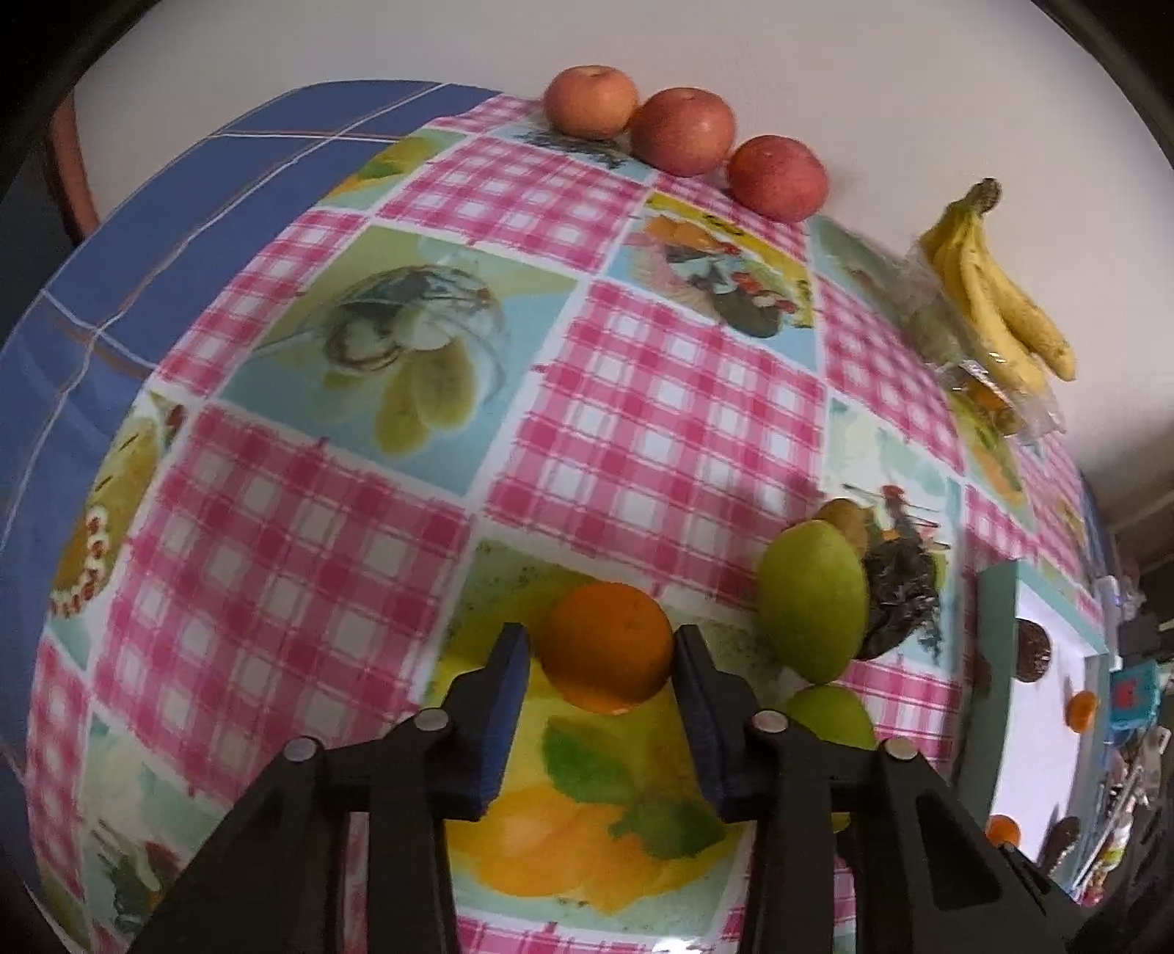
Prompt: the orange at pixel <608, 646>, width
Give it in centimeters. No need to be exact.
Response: 3 cm

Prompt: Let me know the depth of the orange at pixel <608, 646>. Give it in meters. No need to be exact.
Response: 0.10 m

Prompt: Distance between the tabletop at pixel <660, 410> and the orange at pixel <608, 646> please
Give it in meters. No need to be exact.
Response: 0.09 m

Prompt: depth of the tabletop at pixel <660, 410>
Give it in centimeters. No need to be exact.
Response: 16 cm

